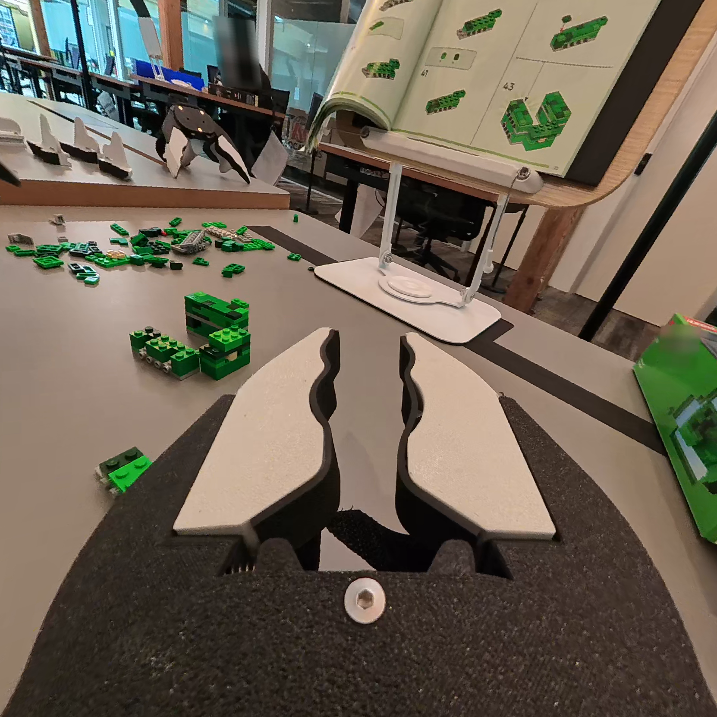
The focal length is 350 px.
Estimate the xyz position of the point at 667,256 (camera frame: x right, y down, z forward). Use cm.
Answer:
(255.4, -82.9, 280.5)

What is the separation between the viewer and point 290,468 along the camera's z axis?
0.240ft

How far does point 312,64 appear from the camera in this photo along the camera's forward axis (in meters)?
4.674

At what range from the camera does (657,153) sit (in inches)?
105.28

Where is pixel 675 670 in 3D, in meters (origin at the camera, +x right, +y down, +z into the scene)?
(0.043, 0.042, 0.045)

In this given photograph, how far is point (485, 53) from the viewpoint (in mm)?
335

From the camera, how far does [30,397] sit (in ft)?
0.671

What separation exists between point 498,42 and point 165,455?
444mm

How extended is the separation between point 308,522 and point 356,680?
31 mm

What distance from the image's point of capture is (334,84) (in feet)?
1.180

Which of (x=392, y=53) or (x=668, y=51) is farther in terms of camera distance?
(x=392, y=53)

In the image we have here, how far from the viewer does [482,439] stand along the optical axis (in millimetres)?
80

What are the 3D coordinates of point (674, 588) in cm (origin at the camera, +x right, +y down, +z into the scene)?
(17.0, 12.4, 18.0)

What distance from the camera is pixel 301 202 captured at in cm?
420.8

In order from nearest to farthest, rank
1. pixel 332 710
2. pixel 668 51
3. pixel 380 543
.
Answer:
pixel 332 710, pixel 380 543, pixel 668 51

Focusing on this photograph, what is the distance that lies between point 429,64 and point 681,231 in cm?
349.3

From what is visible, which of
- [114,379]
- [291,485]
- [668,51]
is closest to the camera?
[291,485]

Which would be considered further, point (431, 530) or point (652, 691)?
point (431, 530)

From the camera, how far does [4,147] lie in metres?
0.553

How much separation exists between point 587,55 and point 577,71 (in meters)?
0.013

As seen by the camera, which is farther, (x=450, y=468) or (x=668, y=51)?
(x=668, y=51)

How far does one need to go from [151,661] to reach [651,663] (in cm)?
6.6

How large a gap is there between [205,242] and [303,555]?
41.3cm
